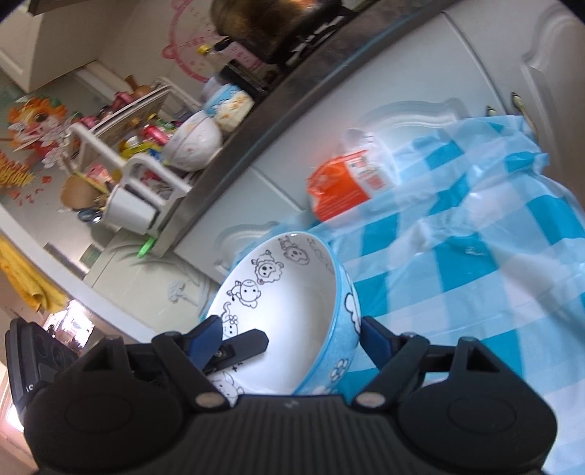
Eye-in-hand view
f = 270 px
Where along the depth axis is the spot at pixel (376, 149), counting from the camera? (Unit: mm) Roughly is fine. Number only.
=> 318
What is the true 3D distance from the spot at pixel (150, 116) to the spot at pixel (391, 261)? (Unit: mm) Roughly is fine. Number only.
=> 757
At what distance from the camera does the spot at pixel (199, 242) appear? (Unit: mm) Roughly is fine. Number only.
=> 628
